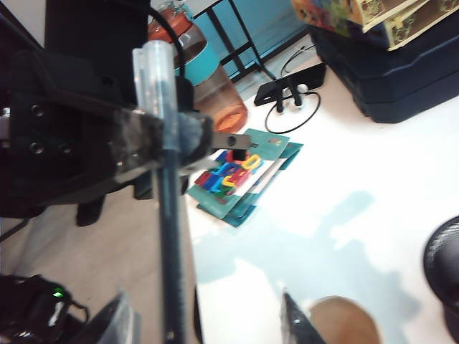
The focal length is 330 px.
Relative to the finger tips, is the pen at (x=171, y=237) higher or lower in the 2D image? higher
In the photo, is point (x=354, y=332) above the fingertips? no
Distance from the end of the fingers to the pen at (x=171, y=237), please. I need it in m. 0.020 metres
